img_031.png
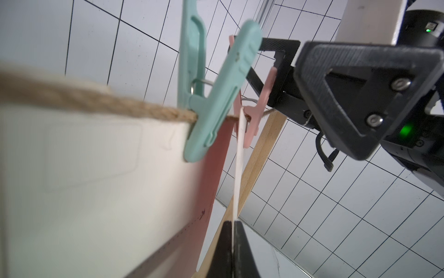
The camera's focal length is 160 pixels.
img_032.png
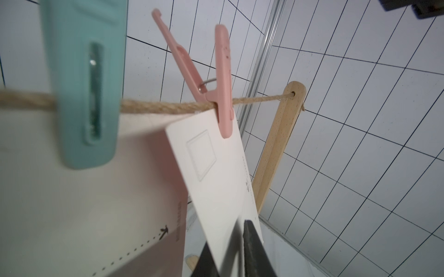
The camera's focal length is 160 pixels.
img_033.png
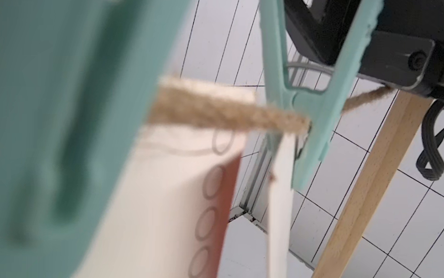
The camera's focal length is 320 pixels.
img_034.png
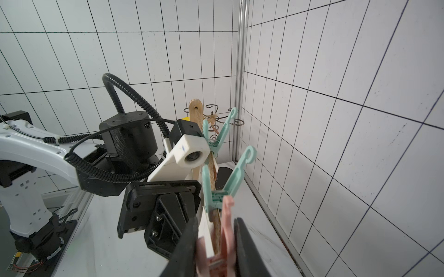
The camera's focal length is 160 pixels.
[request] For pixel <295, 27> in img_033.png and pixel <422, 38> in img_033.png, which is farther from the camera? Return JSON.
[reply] {"answer": "pixel <295, 27> in img_033.png"}
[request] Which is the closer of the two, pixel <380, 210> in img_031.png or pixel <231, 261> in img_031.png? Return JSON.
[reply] {"answer": "pixel <231, 261> in img_031.png"}
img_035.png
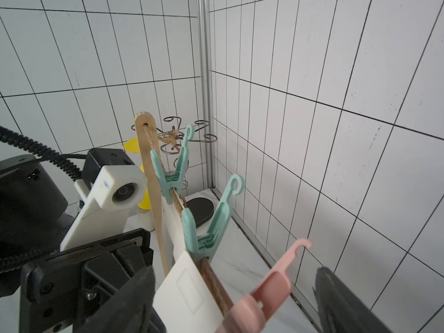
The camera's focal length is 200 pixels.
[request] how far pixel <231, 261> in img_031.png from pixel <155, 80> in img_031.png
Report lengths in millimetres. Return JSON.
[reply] {"answer_mm": 383}
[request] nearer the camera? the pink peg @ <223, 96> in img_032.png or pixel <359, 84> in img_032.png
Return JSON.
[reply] {"answer": "pink peg @ <223, 96> in img_032.png"}
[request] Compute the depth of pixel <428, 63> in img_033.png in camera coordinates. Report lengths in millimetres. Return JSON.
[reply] {"answer_mm": 122}
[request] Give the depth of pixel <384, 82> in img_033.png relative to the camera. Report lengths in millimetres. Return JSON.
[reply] {"answer_mm": 142}
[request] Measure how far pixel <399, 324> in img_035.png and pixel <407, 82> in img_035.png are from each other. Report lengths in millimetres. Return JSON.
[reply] {"answer_mm": 346}
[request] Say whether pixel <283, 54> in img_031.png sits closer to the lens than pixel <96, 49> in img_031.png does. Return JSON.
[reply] {"answer": true}
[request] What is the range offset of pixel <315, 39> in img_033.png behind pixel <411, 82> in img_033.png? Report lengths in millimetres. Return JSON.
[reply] {"answer_mm": 28}
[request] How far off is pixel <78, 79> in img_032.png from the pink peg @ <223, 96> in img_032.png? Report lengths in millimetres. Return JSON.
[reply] {"answer_mm": 56}
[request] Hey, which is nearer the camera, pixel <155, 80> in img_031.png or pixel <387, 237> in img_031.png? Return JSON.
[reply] {"answer": "pixel <155, 80> in img_031.png"}
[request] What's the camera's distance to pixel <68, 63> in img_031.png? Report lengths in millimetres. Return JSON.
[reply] {"answer_mm": 232}
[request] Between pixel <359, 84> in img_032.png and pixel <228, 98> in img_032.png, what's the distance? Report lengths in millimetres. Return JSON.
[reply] {"answer_mm": 511}
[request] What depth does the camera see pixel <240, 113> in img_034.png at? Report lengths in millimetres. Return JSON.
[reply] {"answer_mm": 820}
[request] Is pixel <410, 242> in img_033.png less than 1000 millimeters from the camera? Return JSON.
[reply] {"answer": true}
